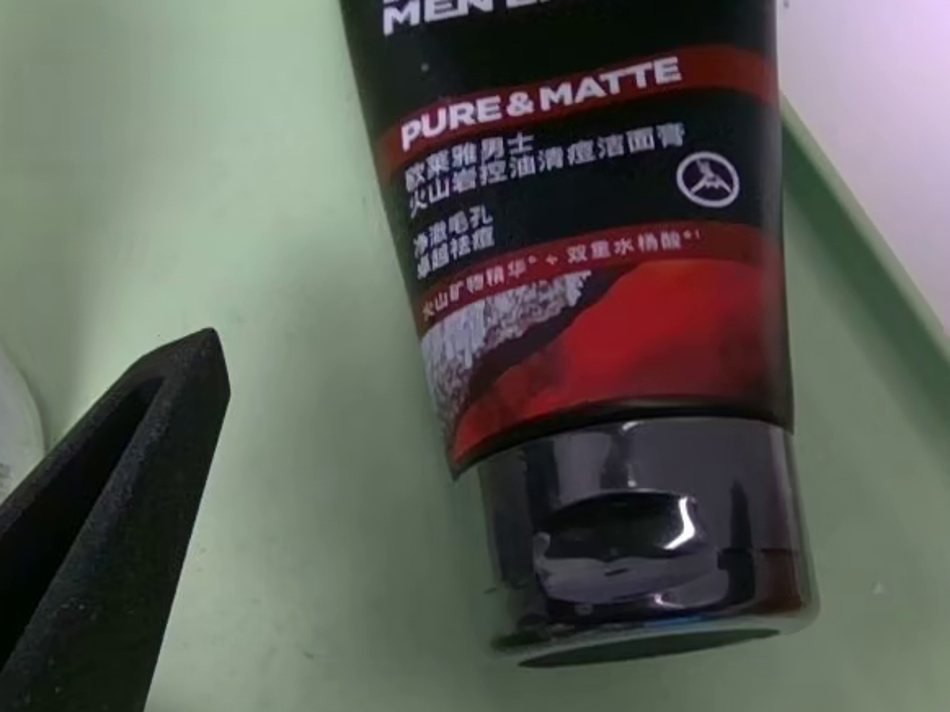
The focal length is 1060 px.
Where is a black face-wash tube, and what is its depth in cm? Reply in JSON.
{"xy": [585, 190], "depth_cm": 14.8}
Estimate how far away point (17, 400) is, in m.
0.16
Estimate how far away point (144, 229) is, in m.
0.18
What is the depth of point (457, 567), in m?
0.17
